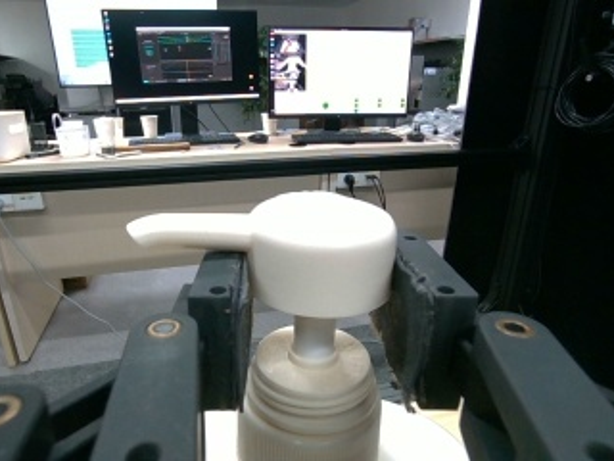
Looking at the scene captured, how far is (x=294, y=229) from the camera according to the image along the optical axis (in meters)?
0.09

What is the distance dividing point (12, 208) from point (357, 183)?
1.16 m

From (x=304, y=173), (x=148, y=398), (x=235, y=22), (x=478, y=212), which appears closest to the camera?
(x=148, y=398)

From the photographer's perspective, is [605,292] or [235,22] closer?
[605,292]

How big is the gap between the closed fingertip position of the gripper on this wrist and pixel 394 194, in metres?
1.55

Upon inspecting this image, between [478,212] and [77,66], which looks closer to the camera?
[478,212]

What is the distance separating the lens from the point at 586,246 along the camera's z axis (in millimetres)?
1157

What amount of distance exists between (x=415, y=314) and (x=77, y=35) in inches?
167.45

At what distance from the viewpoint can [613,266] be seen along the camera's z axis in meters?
1.11

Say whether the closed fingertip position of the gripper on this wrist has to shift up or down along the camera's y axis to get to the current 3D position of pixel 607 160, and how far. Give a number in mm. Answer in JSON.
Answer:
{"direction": "up", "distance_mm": 181}

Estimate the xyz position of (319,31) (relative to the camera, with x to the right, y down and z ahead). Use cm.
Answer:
(4.5, -75.7, 159.0)

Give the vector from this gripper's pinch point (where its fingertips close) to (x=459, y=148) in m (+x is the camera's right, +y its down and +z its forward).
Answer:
(0.423, -0.237, 1.083)

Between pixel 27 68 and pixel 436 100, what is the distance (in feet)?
15.17

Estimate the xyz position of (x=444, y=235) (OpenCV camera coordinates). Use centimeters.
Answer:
(56.1, 2.0, 175.3)

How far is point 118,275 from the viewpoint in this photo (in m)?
2.14

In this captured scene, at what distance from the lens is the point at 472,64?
1136mm

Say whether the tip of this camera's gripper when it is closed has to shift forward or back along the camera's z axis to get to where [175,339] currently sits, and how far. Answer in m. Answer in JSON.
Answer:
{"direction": "back", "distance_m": 0.046}

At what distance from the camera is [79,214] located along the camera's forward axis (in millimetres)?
1360

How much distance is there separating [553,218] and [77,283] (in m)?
2.00

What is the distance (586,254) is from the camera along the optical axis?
45.75 inches

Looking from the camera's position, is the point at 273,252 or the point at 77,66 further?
the point at 77,66

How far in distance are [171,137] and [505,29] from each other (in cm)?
123.7

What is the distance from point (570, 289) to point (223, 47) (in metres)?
1.45

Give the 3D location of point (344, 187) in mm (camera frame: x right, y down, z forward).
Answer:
(134, -159, 1546)

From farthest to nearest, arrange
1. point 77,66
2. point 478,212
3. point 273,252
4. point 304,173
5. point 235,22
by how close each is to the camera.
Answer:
point 77,66, point 235,22, point 478,212, point 304,173, point 273,252

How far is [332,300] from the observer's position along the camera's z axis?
0.09 meters

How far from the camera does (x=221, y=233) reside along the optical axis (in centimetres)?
9.2
